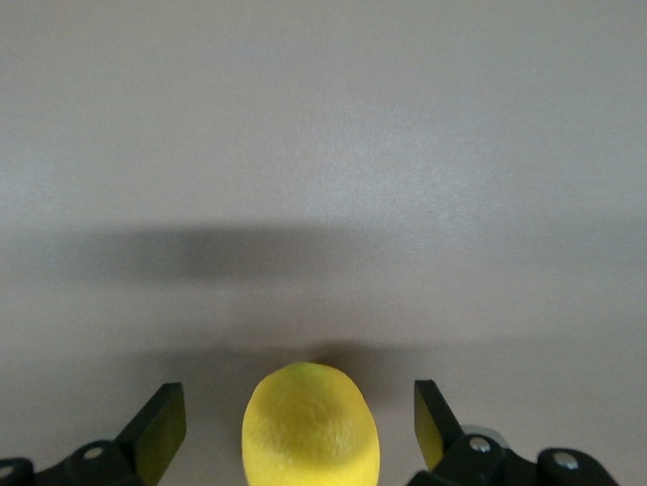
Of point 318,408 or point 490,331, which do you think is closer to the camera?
point 318,408

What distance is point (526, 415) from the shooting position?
8.76 inches

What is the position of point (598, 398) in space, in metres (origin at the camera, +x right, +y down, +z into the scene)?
(0.156, 0.088, 0.222)

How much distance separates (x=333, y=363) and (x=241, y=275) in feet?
0.233

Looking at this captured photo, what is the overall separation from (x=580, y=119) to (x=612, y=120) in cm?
1.7

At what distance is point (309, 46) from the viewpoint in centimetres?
20.5

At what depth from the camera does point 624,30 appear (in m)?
0.206

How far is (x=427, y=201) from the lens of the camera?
21.2 centimetres

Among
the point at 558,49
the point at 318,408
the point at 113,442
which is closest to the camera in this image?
the point at 113,442

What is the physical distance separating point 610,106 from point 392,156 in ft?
0.395

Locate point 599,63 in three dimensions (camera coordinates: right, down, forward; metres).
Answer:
(0.146, -0.097, 0.207)

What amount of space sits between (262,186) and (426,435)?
14.2 centimetres

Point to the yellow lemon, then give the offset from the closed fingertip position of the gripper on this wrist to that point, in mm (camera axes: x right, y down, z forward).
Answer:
(310,430), offset (5, 16, -5)

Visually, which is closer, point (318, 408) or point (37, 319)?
point (318, 408)

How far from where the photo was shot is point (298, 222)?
0.213 meters

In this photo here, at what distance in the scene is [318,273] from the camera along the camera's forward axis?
0.706ft

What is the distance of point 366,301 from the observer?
217 millimetres

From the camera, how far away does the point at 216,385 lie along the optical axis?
220mm
